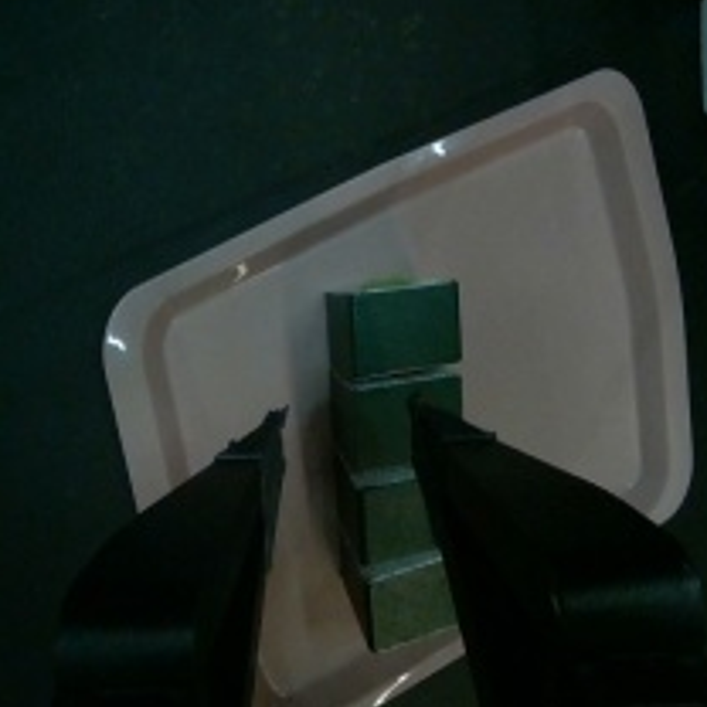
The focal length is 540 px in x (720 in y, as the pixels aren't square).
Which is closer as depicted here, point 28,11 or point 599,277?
point 28,11

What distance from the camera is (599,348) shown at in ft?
0.750

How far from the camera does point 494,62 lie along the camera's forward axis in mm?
202

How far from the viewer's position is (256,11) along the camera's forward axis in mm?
178

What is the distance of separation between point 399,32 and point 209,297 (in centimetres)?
9.8

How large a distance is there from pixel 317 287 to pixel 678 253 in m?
0.159

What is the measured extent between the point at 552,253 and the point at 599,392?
0.051m

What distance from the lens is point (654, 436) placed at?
0.239m

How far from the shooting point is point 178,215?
0.586ft

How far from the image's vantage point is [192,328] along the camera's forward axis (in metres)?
0.183

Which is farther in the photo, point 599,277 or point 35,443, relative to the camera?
point 599,277

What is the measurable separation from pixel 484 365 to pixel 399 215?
0.187 feet

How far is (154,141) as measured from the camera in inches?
6.86

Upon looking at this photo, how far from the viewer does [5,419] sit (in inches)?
6.81

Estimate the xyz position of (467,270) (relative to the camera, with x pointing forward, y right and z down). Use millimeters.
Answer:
(209, 44, -24)

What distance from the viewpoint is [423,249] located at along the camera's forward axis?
20.3 cm

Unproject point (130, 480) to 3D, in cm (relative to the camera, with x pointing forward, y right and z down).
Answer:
(17.7, -7.6, 3.3)

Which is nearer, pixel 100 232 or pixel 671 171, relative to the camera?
pixel 100 232

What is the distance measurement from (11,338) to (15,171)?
41 mm

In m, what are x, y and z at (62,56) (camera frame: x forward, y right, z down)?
(0.165, -0.093, -0.072)

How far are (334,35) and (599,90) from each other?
0.104m
